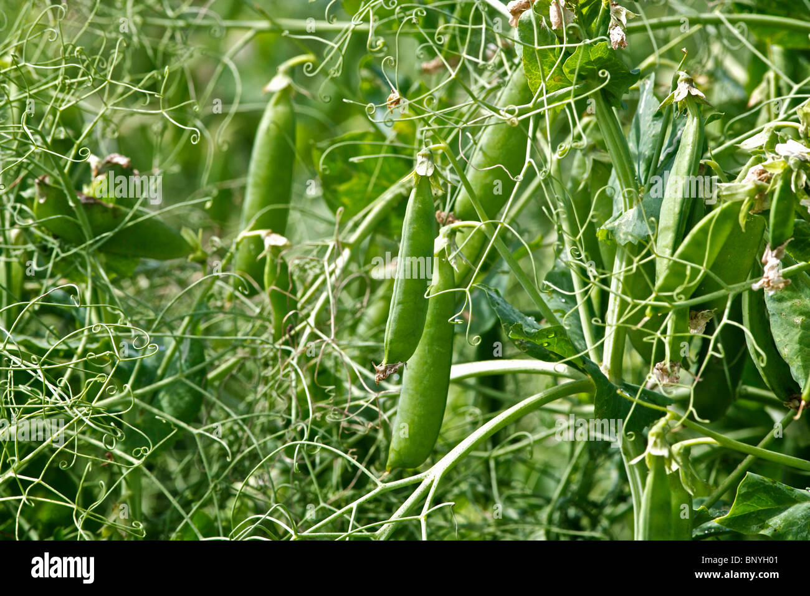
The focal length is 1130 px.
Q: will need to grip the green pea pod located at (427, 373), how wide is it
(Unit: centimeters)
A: 1.5cm.
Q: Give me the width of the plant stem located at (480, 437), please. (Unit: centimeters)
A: 0.3cm.
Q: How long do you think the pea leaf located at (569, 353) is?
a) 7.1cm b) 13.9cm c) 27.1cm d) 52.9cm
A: a
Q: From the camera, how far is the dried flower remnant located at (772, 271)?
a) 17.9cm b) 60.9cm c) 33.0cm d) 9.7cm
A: c
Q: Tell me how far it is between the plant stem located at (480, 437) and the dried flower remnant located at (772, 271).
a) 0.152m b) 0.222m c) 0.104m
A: c
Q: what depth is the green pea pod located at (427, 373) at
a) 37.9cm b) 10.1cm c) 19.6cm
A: a
